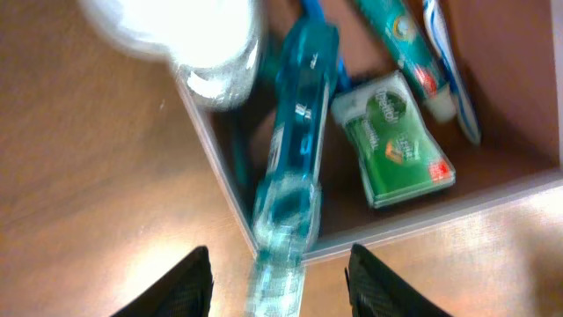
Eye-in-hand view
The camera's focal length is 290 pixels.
Quick question, how long is the green packet at [407, 170]?
=> About 9.2 centimeters.
Does the green packet at [407, 170] measure less than 10 centimeters from side to side? Write 1 for yes and 0 for no.
=> 1
Which has the lower depth value, the toothbrush at [435, 21] or the blue Listerine mouthwash bottle at [288, 193]?
=> The blue Listerine mouthwash bottle.
